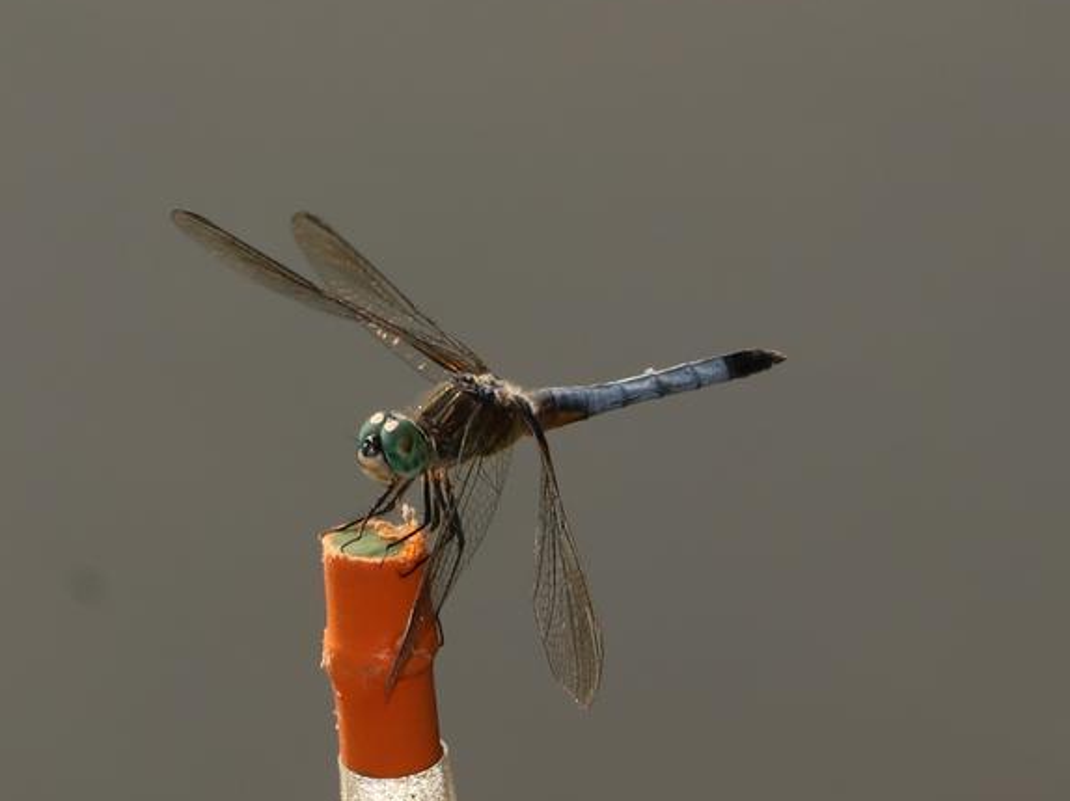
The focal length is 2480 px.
The estimated distance from the dragonfly @ (463, 433) to the spot at pixel (340, 651) is 0.030 metres.
The estimated distance from the spot at pixel (422, 578) to the spot at pixel (388, 669) is 0.007 metres.
Looking through the camera, the dragonfly @ (463, 433) is about 0.199 metres away.
Seen from the camera, the spot at pixel (420, 597) lies at a depth of 0.177 metres.
The distance from the camera to the spot at pixel (340, 651) comes out to 0.176 metres.
The depth of the spot at pixel (422, 578) is 0.178 metres.
